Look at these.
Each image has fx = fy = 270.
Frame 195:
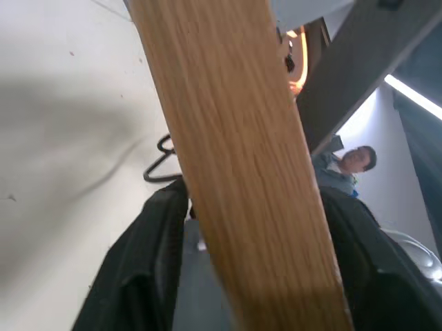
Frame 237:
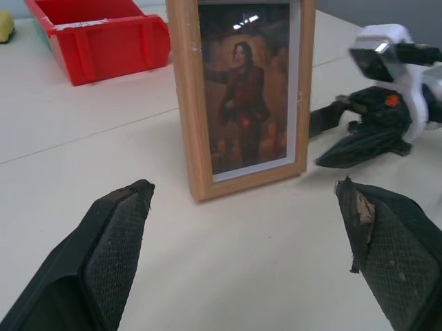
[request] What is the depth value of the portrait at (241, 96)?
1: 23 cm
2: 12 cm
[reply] 1
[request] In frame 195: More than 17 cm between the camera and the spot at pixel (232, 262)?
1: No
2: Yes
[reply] 1
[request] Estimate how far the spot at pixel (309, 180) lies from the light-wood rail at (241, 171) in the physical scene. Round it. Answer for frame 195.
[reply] 2 cm
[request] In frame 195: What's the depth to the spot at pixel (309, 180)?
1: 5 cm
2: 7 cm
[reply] 2
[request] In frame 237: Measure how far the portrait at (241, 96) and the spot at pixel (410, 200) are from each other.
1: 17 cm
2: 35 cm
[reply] 1
